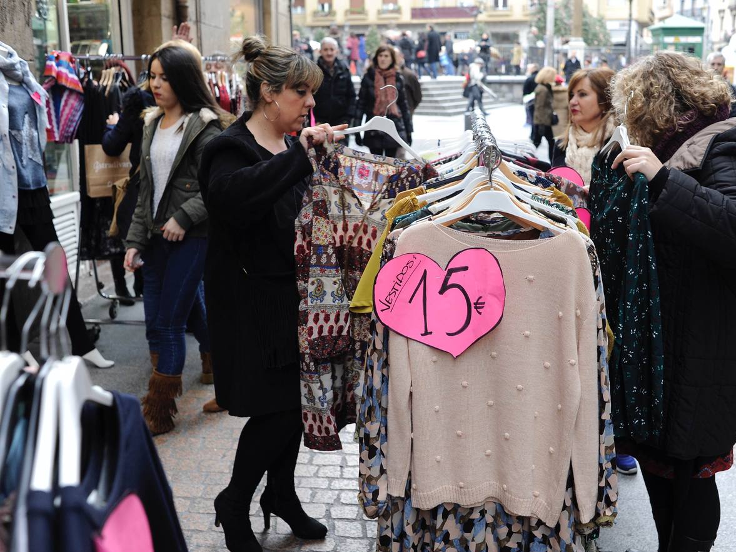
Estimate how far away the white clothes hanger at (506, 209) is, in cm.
223.8
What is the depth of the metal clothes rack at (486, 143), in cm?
247.3
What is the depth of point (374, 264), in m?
2.486
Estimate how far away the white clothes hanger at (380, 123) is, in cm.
280.7
